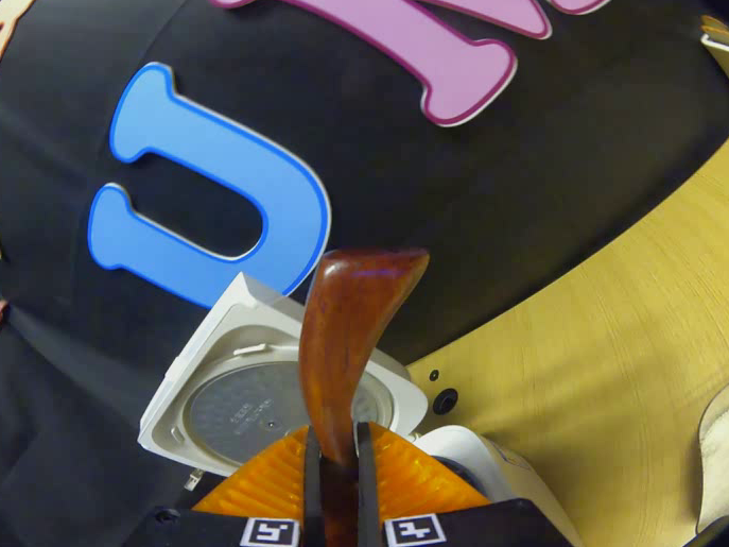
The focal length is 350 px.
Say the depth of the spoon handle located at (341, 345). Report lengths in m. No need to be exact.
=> Around 0.09 m.
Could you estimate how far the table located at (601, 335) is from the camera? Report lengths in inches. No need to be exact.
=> That's 15 in.
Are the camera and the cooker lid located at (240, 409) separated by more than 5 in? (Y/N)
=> Y
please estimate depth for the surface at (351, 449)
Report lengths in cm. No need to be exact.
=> Depth: 11 cm.
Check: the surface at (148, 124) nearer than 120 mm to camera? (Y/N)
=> N
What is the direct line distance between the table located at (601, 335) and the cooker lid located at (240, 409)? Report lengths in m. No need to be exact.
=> About 0.45 m, straight-line.
